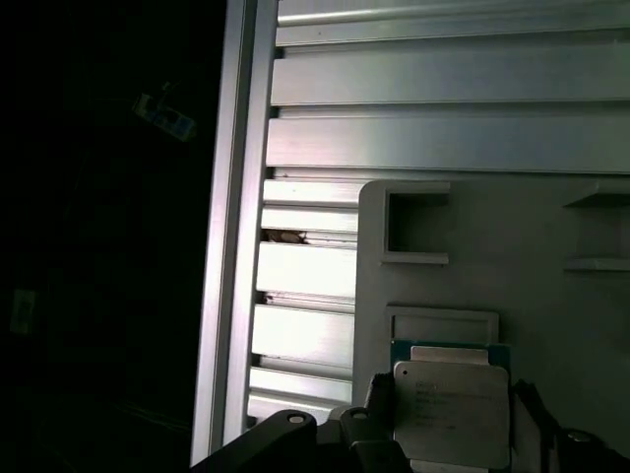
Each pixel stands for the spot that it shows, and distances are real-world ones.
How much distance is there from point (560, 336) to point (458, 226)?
2.95 inches

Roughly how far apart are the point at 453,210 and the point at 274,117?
125mm

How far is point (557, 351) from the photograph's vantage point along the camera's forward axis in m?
0.20

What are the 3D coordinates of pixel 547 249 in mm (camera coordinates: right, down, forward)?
(121, 3, 199)

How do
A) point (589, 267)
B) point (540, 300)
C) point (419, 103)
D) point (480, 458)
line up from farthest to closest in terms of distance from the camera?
point (419, 103)
point (540, 300)
point (589, 267)
point (480, 458)

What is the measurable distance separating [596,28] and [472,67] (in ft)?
0.21

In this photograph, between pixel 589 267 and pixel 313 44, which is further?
pixel 313 44

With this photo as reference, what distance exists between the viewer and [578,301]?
19.4 cm

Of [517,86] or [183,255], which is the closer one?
[517,86]

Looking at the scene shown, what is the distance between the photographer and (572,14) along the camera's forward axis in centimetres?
20.8

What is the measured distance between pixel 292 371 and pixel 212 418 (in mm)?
60

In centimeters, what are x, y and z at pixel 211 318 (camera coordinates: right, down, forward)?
(-6.4, 4.7, 24.5)

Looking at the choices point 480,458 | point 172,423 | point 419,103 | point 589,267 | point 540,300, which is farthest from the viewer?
point 172,423

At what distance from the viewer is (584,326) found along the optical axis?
0.633ft

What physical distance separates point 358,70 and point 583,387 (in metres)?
0.21

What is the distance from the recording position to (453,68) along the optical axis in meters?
0.22

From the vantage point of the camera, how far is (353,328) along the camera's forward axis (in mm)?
227

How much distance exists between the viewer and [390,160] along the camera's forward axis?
0.23m

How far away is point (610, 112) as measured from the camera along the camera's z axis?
20.1cm

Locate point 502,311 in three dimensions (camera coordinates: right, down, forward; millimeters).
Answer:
(99, 35, 202)

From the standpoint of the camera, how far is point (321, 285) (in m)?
0.23

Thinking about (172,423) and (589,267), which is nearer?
(589,267)

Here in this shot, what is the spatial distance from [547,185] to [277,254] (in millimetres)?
155
